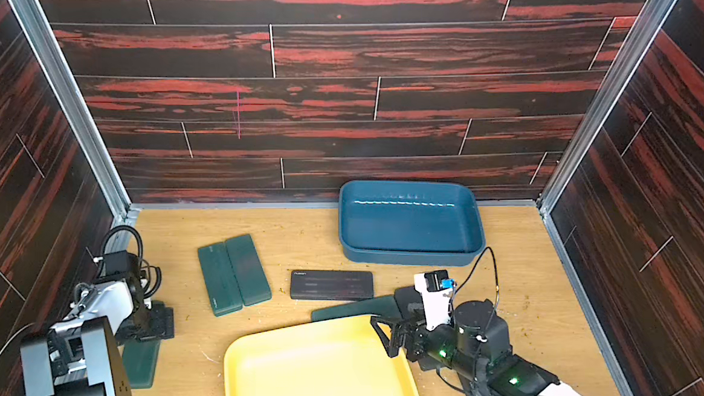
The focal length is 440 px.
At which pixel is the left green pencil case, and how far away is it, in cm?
(221, 282), 104.4 cm
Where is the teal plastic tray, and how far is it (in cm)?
(419, 224), 121.2 cm
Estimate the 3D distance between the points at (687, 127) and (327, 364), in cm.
79.2
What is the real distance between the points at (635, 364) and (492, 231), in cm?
42.5
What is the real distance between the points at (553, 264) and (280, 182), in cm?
72.9
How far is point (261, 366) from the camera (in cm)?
91.0
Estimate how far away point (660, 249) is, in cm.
84.8
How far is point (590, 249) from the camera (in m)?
1.072
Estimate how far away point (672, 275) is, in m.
0.819
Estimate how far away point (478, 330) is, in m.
0.593
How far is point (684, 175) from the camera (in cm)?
79.1
